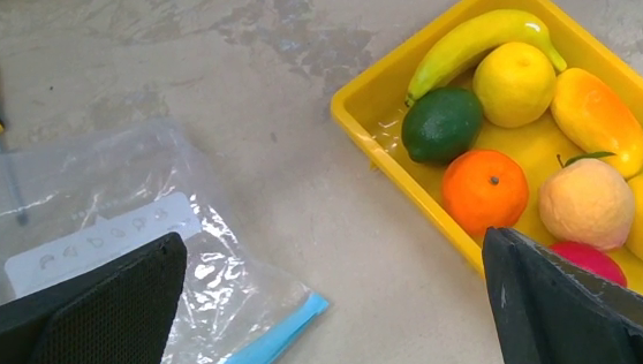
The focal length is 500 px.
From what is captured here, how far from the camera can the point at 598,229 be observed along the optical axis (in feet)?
1.260

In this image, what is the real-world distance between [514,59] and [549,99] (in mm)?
52

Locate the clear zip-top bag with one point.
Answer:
(104,232)

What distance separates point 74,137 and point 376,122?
0.293 metres

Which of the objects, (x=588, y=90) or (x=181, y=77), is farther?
(x=181, y=77)

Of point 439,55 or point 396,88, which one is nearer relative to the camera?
point 439,55

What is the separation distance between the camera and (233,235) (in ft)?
1.325

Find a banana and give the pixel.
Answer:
(471,43)

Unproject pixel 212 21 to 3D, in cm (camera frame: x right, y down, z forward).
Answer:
(-11.8, -17.5, 54.2)

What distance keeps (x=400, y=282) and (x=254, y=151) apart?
7.36 inches

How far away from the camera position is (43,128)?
0.506 m

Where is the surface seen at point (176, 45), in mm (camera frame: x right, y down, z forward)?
(-152, -145, 532)

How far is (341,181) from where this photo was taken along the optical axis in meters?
0.476

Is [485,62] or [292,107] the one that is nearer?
[485,62]

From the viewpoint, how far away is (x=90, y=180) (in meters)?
0.483

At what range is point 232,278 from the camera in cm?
38.5

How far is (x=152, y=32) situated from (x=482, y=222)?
15.49 inches

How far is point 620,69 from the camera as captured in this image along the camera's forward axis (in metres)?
0.433

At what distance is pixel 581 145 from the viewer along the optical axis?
453mm
